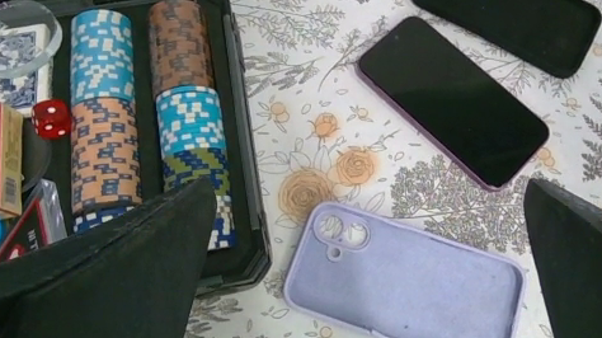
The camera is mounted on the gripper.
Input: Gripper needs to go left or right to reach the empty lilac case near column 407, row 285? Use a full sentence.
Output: For alignment with the empty lilac case, the direction of travel is right.
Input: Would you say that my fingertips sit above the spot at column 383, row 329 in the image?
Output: Yes.
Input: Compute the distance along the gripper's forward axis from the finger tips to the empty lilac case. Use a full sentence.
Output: Along the tool axis, the empty lilac case sits beyond the tool tip by 69 mm.
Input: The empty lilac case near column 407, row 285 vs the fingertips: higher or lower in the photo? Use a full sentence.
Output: The empty lilac case near column 407, row 285 is lower in the photo.
